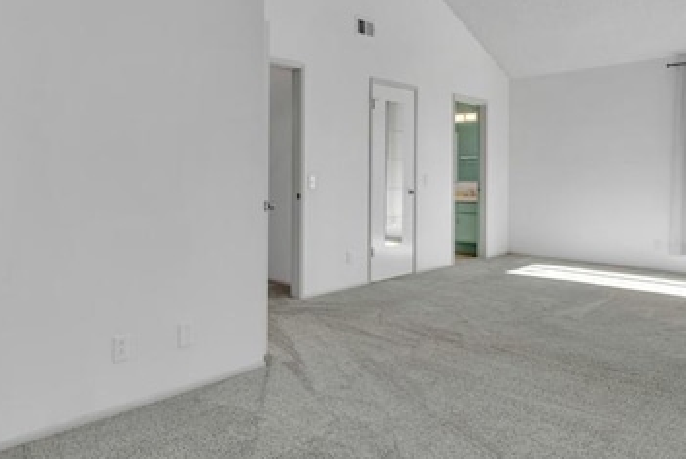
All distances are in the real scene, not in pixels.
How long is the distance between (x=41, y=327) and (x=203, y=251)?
84cm

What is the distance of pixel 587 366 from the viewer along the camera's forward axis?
3.49m

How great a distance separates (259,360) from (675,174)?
537cm

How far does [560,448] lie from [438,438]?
497 mm

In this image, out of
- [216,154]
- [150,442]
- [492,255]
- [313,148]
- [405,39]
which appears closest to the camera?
[150,442]

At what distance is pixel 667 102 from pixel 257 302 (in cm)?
557

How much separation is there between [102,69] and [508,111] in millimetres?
6346

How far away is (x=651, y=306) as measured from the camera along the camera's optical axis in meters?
5.02

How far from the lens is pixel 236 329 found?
10.4 feet

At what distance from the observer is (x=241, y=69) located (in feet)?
9.94

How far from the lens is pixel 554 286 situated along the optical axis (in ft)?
18.8

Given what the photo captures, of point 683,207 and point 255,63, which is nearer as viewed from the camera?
point 255,63

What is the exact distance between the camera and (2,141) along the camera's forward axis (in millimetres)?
2217

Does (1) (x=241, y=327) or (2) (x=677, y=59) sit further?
(2) (x=677, y=59)

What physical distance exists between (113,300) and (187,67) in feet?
3.95

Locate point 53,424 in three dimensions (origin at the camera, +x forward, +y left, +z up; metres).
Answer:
(2.47, 1.27, -0.85)

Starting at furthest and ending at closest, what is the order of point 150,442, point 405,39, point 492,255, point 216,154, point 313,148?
1. point 492,255
2. point 405,39
3. point 313,148
4. point 216,154
5. point 150,442

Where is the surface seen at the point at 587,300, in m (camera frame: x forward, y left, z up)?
(5.19, -2.15, -0.61)

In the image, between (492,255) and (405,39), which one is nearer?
(405,39)

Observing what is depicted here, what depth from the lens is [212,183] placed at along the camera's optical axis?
2.96 m

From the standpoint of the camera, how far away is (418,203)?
248 inches

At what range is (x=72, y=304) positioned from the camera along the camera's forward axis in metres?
2.48

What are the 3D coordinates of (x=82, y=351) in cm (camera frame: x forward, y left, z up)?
(253, 118, -54)
